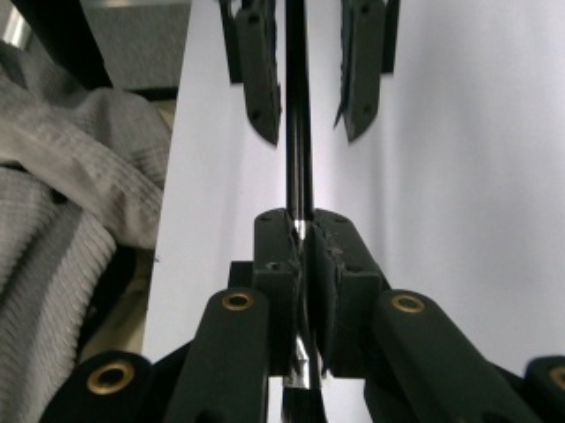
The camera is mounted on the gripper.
- I'd like the distance from the camera to the rod at x=299, y=131. [cm] Round it. Answer in JSON.
- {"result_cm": 11}
- From this vantage point, how far off is the spot at pixel x=140, y=254 in cm? Round it. Answer in JSON.
- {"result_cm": 32}
- How far away does the spot at pixel x=295, y=20 sit from the point where this was shot in cm? Round it. Answer in JSON.
- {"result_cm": 11}
- Measured from the camera, is the spot at pixel x=449, y=267 farther than the spot at pixel x=331, y=335? Answer in JSON.
- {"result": true}
